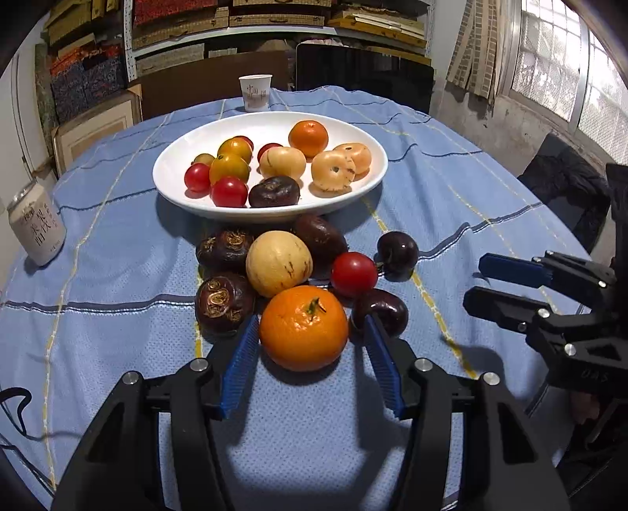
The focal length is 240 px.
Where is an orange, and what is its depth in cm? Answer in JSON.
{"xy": [304, 327], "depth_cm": 10.5}
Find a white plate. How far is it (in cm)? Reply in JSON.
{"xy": [262, 126], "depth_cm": 31.4}
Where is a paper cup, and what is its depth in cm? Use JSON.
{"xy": [256, 85], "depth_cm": 40.1}
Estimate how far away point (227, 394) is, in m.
0.067
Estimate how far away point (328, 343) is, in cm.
10.6
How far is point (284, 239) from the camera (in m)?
0.137
